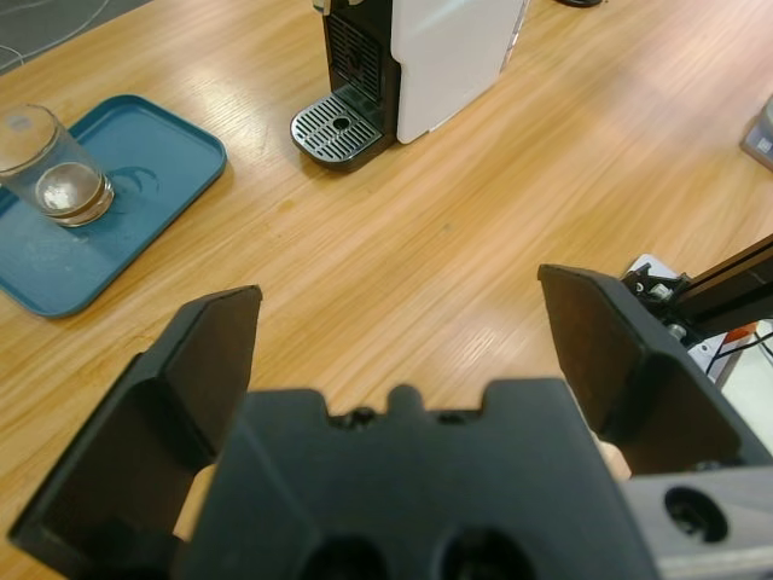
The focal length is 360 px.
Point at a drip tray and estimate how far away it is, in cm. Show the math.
Pixel: (329, 129)
Endpoints: (303, 110), (367, 160)
Apparent size = √((367 − 303)² + (160 − 110)²) = 81 px
True size ≈ 8.8 cm
Distance from the camera = focal length × true size / apparent size = 360 × 8.8 / 81 = 39.1 cm
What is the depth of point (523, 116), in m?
0.448
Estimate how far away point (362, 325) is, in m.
0.336
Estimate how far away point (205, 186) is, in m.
0.368
